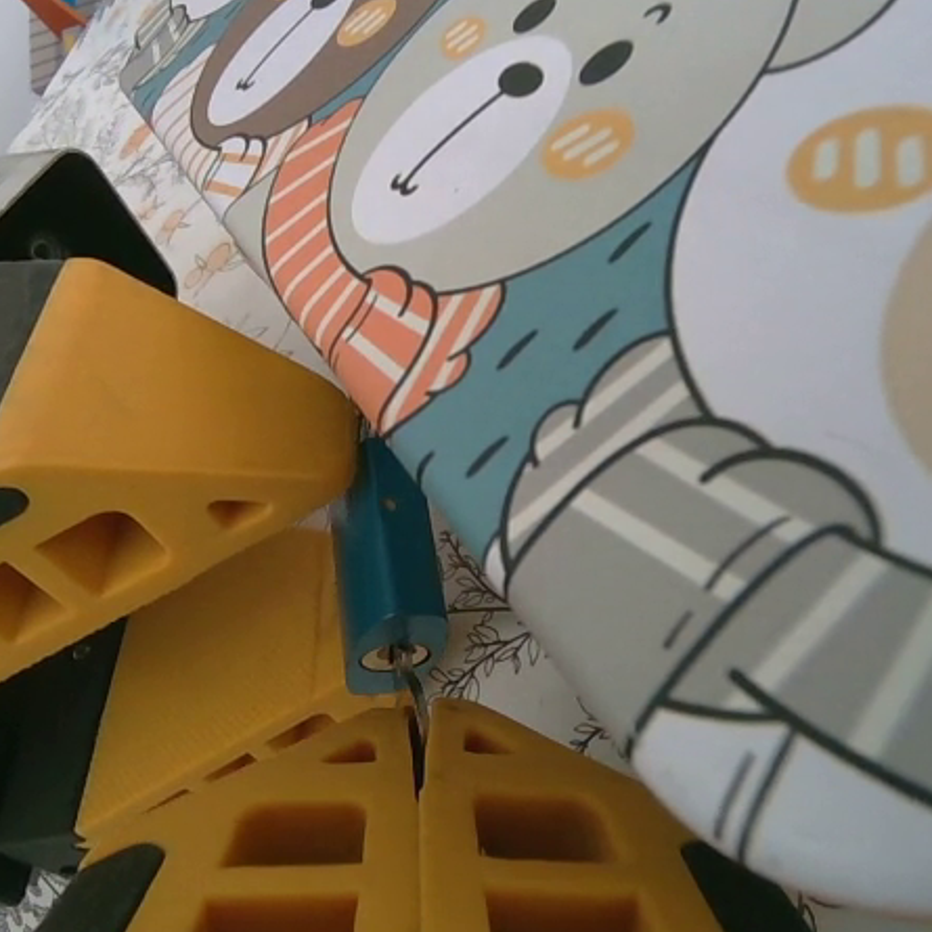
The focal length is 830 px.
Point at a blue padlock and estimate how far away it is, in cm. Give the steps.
Location: (392, 595)
Opposite edges: (338, 568), (437, 560)
Size in the image = sqrt((437 - 338)^2 + (568 - 560)^2) = 99 px
Real size: about 1.2 cm
Depth = focal length * real size / size in the image = 830 * 1.2 / 99 = 10.1 cm
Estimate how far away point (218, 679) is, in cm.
12.3
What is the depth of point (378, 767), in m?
0.08
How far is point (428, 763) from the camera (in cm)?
7.8
